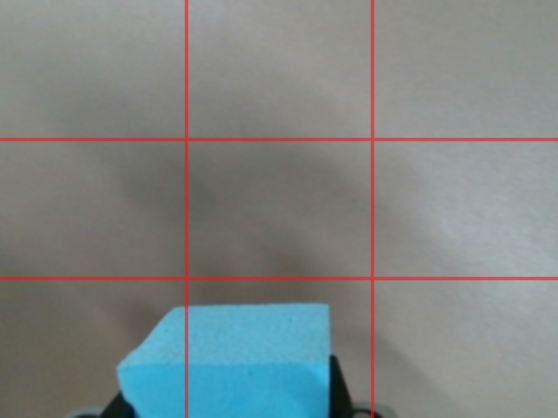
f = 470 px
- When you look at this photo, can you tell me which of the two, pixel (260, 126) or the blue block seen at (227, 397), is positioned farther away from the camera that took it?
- pixel (260, 126)
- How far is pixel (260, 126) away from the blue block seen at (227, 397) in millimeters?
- 133 millimeters
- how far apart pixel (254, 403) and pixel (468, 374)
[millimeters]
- 129 millimeters
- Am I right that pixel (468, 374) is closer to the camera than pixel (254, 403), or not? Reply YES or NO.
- NO
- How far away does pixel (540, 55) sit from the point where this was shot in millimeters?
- 191 millimeters
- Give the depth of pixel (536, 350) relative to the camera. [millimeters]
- 196 millimeters
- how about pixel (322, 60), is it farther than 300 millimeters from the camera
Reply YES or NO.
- NO
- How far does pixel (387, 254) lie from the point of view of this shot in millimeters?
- 206 millimeters
